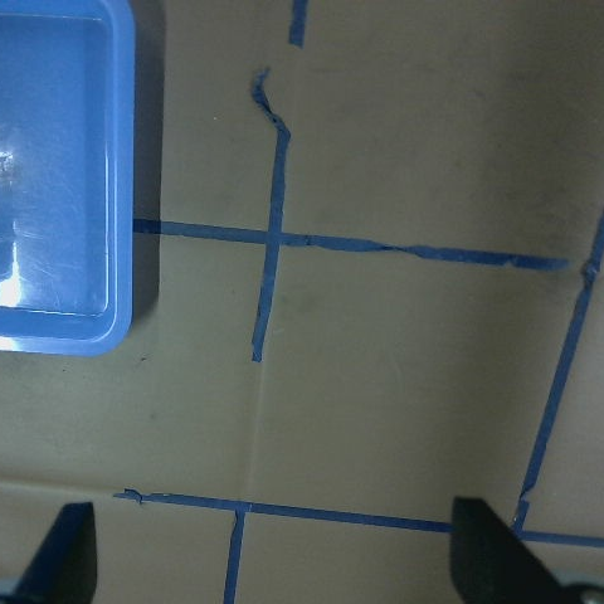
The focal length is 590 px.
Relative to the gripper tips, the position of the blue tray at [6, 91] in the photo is higher.
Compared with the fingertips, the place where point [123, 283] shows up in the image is higher.
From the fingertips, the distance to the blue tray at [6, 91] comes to 37.4 centimetres.
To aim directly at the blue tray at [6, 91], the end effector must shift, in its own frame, up.
